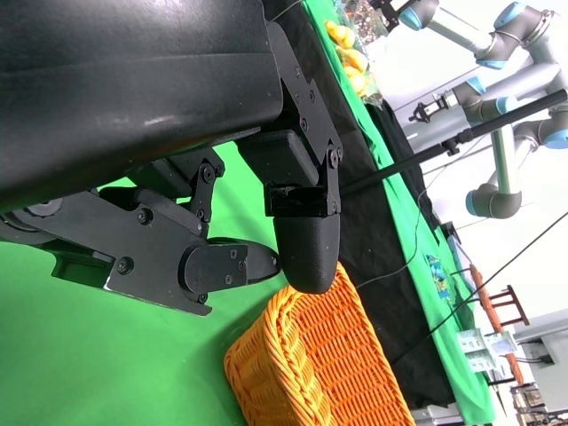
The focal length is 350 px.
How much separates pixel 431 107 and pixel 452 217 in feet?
2.37

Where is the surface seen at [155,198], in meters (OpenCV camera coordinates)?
(-0.036, -0.004, 0.093)

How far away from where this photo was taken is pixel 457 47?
144.9 cm

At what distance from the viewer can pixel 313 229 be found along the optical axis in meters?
0.13

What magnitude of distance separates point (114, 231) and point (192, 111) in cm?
3.7

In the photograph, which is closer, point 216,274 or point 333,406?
point 216,274

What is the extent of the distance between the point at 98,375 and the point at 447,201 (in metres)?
1.85

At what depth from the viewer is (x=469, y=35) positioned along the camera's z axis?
131.6 cm

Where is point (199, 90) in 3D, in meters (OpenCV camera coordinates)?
(-0.017, -0.022, 0.064)

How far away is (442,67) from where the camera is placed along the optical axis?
1451 mm

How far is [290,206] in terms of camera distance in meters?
0.13

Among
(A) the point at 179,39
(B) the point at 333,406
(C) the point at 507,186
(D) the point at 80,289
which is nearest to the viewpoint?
(A) the point at 179,39

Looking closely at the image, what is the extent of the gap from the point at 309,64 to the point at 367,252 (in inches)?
19.42

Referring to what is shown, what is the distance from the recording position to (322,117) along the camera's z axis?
121 mm

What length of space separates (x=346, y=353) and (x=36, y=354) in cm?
32.9

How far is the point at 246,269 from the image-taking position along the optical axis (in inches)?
4.88

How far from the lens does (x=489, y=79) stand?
141.3 cm

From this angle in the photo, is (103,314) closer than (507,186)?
Yes

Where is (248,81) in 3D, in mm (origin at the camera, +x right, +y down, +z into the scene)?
(-9, -28, 75)

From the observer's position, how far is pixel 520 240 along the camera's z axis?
1.70m

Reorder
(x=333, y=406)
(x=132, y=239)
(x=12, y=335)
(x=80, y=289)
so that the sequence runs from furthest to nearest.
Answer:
(x=333, y=406), (x=80, y=289), (x=12, y=335), (x=132, y=239)

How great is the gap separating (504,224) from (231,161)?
1714 mm

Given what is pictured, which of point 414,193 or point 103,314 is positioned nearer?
point 103,314
